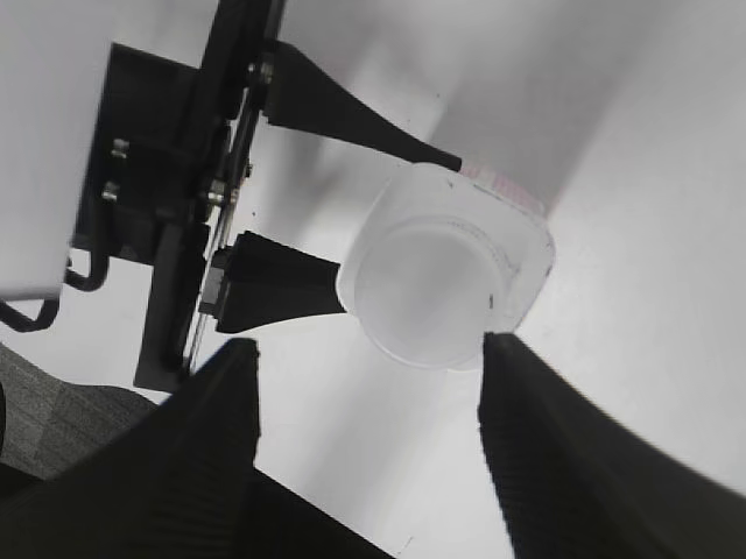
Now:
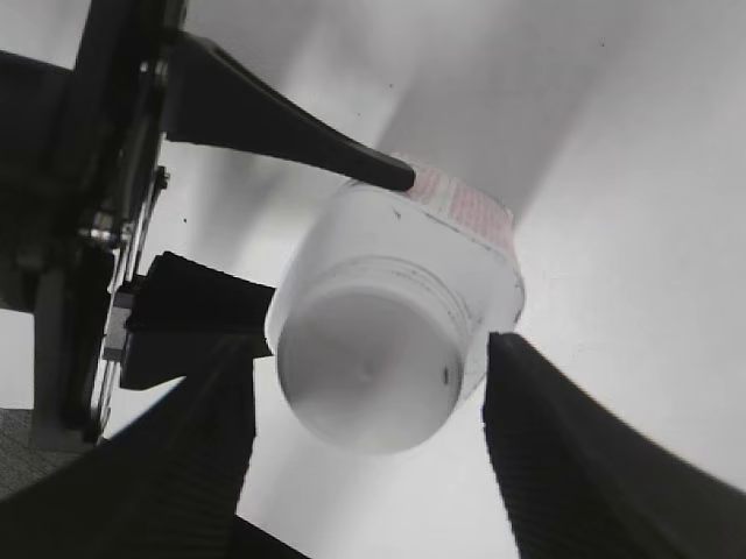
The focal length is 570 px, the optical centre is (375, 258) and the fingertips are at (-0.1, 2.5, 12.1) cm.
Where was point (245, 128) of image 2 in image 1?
[329, 115]
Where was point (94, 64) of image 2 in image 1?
[215, 65]
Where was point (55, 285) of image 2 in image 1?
[175, 239]
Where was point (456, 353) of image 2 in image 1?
[499, 289]
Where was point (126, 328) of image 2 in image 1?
[221, 283]
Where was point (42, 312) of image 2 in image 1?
[162, 262]
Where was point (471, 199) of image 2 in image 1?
[509, 184]
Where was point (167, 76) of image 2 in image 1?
[270, 75]
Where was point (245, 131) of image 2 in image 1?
[329, 117]
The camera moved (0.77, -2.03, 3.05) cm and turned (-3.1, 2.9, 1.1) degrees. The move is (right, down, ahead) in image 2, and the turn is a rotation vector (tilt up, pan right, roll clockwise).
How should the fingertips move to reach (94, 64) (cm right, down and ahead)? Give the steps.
Same point in image 1: (215, 65)
Lens distortion: small
Without the rotation = (215, 65) rotated by (3.1, -2.9, -1.1) degrees = (176, 30)
Parallax in x = 176 - 94 = 82 px
Pixels from centre = 176 - 375 = -199 px
Depth = (focal length × move right - pixels from centre × move ahead) / parallax = (570 × 0.77 - (-199) × 3.05) / 82 = (438.9 - (-606.95)) / 82 = 1045.85 / 82 = 12.8 cm
Right of the camera = (x - centre x) × depth / focal length = (94 - 375) × 12.8 / 570 = -6.3 cm
Down from the camera = (y - centre y) × depth / focal length = (64 - 258) × 12.8 / 570 = -4.4 cm
From the fingertips = (right, down, depth) - fingertips = (-6.3, -4.4, 12.8) - (-0.1, 2.5, 12.1) = (-6.2, -6.9, 0.7) cm
Is that point where the fingertips would close? no
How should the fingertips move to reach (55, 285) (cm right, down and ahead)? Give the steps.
Same point in image 1: (175, 239)
Lens distortion: small
Without the rotation = (175, 239) rotated by (3.1, -2.9, -1.1) degrees = (141, 212)
Parallax in x = 141 - 55 = 86 px
Pixels from centre = 141 - 375 = -234 px
Depth = (focal length × move right - pixels from centre × move ahead) / parallax = (570 × 0.77 - (-234) × 3.05) / 86 = (438.9 - (-713.7)) / 86 = 1152.6 / 86 = 13.4 cm
Right of the camera = (x - centre x) × depth / focal length = (55 - 375) × 13.4 / 570 = -7.5 cm
Down from the camera = (y - centre y) × depth / focal length = (285 - 258) × 13.4 / 570 = 0.6 cm
From the fingertips = (right, down, depth) - fingertips = (-7.5, 0.6, 13.4) - (-0.1, 2.5, 12.1) = (-7.4, -1.9, 1.3) cm
Is that point where the fingertips would close? no
